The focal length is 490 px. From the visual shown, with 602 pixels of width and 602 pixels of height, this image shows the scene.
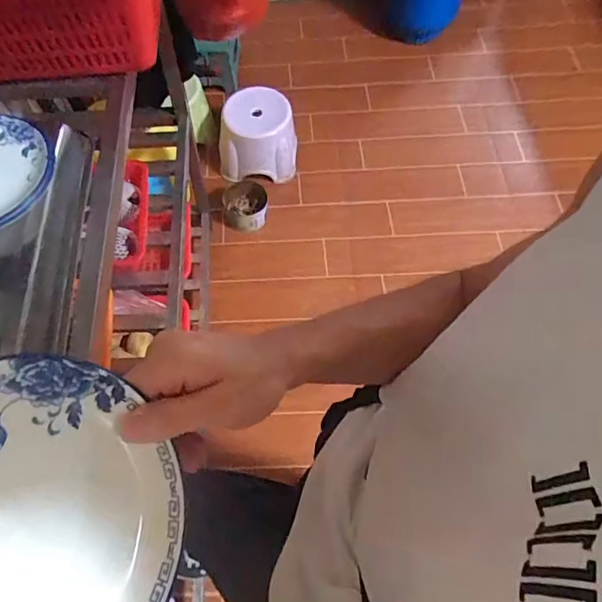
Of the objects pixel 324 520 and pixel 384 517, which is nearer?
pixel 384 517

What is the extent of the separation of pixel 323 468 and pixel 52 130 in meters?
0.628

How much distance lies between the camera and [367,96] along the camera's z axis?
2.051 meters

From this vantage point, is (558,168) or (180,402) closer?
(180,402)

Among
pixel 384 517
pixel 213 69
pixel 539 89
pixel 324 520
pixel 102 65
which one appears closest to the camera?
pixel 384 517

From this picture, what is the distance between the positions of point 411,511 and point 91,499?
0.217m

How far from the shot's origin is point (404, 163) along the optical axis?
1813 millimetres

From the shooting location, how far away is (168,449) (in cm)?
27.8

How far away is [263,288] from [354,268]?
0.306 meters

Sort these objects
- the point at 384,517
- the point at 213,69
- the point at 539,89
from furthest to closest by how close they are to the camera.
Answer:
1. the point at 539,89
2. the point at 213,69
3. the point at 384,517

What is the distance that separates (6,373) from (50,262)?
1.242ft

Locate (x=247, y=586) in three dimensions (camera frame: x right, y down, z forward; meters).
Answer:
(-0.075, 0.383, 0.672)

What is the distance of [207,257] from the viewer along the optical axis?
155.2cm

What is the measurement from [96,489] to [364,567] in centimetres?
26.3

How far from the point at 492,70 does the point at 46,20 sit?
1.980m

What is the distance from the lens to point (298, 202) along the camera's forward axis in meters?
1.717

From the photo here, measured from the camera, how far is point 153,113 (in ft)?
3.779

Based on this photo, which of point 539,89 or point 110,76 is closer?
point 110,76

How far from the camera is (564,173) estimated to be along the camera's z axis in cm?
178.3

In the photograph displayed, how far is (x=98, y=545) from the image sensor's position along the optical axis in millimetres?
249

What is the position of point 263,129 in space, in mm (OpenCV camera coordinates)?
(-127, -572, 1598)

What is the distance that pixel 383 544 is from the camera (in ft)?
1.296

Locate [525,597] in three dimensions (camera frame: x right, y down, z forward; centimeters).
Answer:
(9.4, 12.6, 22.6)
